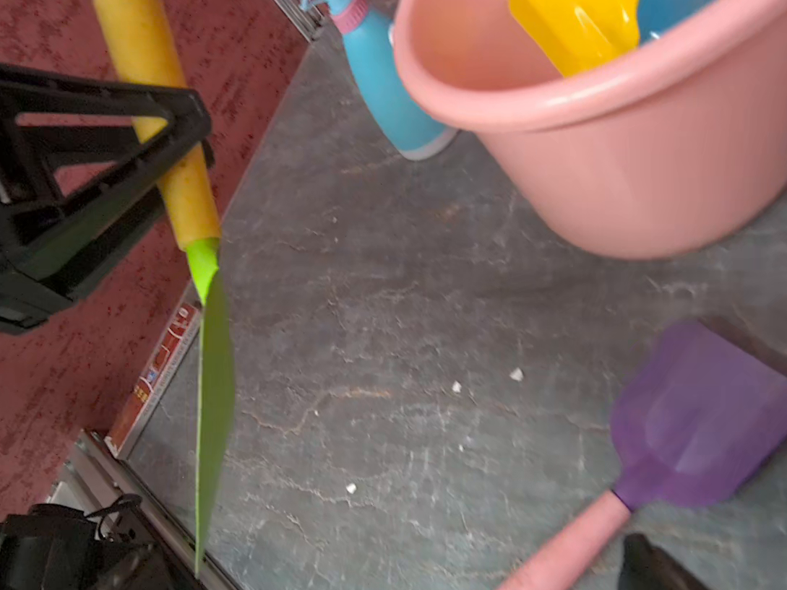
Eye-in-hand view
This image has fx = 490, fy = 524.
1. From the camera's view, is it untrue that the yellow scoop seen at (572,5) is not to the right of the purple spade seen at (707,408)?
no
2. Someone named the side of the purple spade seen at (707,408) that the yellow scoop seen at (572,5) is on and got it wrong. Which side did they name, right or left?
right
